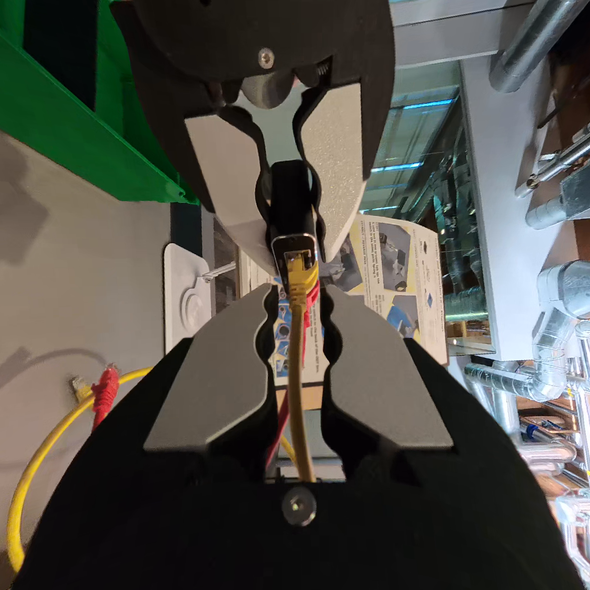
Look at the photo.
Q1. Which is nearer in depth, the spot at (x=333, y=18) or the spot at (x=576, y=293)?
A1. That would be the spot at (x=333, y=18).

Q2. Are the camera and the spot at (x=500, y=384) separated by more than 5.9 m?
A2. No

Q3. Which sits in front relative to the camera, the spot at (x=522, y=65) or the spot at (x=305, y=212)?
A3. the spot at (x=305, y=212)

Q4. How far into the scene is the spot at (x=342, y=158), counting from the camera in m?
A4. Close to 0.13 m.

Q5. What's the length of the vector from the spot at (x=333, y=18) to the spot at (x=522, y=65) in m?
A5. Looks like 3.60 m.

Q6. Let me check the distance from the spot at (x=576, y=293) to the spot at (x=342, y=158). Give it in m.
A6. Around 2.89 m, point to point.

Q7. The spot at (x=539, y=439) closer than 6 m to the lens?
A7. Yes

